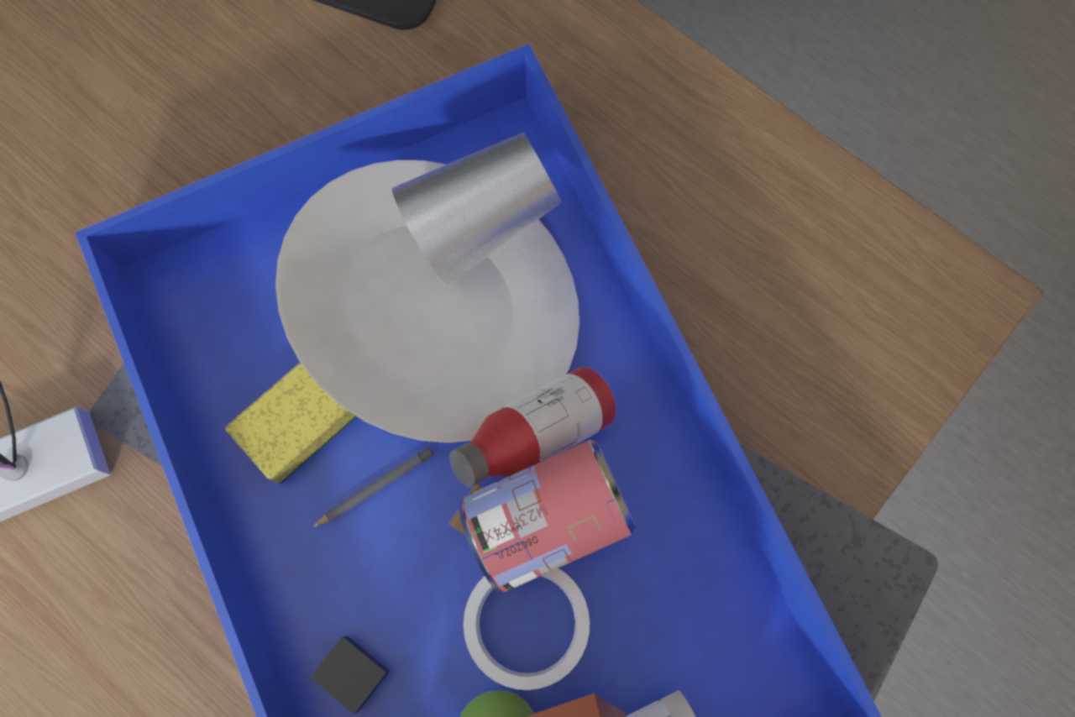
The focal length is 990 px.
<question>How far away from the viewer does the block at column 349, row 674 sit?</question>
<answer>about 75.3 centimeters</answer>
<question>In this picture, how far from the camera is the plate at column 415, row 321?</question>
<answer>about 80.6 centimeters</answer>
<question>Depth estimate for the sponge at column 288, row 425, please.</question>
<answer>about 78.8 centimeters</answer>
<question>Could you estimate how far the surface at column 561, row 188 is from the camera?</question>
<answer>about 87.7 centimeters</answer>
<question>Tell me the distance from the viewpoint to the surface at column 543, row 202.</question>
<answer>about 76.9 centimeters</answer>
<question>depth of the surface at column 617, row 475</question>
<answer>about 81.3 centimeters</answer>
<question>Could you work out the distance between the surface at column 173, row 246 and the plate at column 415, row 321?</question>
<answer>about 23.6 centimeters</answer>
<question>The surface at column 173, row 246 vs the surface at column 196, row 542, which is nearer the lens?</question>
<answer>the surface at column 196, row 542</answer>
